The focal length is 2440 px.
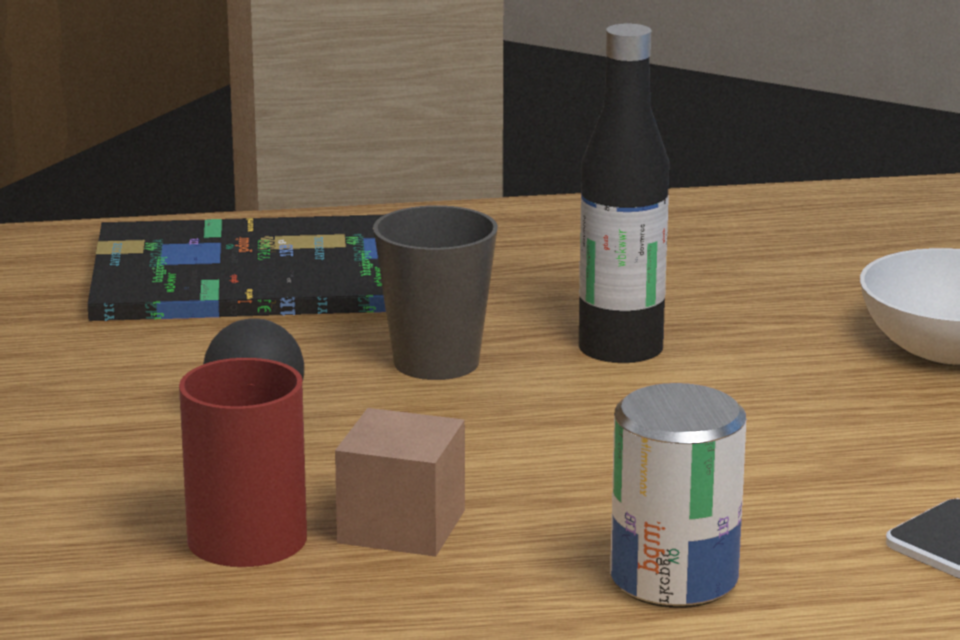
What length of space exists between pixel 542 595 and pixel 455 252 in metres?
0.309

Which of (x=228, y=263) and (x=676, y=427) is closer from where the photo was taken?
(x=676, y=427)

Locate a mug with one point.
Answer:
(243, 461)

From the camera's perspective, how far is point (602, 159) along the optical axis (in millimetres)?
1648

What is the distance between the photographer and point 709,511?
1.357 metres

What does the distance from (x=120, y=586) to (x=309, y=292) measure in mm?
422

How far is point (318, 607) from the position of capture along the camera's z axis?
1.383 m

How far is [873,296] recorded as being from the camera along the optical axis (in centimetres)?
168.2

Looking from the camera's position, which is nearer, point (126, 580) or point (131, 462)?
point (126, 580)

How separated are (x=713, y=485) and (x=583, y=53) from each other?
426.1 centimetres

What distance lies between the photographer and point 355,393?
1.650m

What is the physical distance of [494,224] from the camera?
5.455ft

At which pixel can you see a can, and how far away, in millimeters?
(677, 494), 1350 millimeters

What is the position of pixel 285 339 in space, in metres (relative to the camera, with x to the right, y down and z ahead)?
(-0.127, 0.013, 1.590)

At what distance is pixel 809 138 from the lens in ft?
16.404

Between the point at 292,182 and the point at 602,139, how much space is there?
1.285 metres

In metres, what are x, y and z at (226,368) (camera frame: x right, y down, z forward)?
(-0.150, 0.029, 1.449)

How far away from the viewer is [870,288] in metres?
1.730

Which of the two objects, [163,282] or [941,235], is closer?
[163,282]
